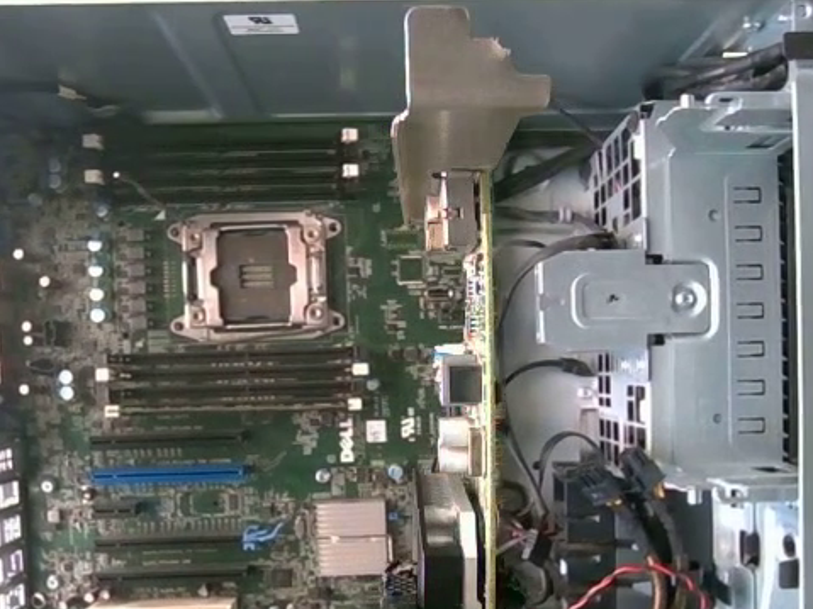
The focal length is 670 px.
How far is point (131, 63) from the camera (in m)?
0.317
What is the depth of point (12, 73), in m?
0.321
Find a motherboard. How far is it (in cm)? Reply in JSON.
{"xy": [229, 314], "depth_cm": 39.6}
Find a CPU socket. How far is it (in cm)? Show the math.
Position in the image: (252, 263)
Edges: (184, 279), (326, 274)
Apparent size = sqrt((326 - 184)**2 + (279 - 274)**2) = 142 px
Actual size ~ 8.4 cm
Distance = focal length * actual size / apparent size = 670 * 8.4 / 142 = 39.6 cm
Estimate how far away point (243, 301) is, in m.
0.396
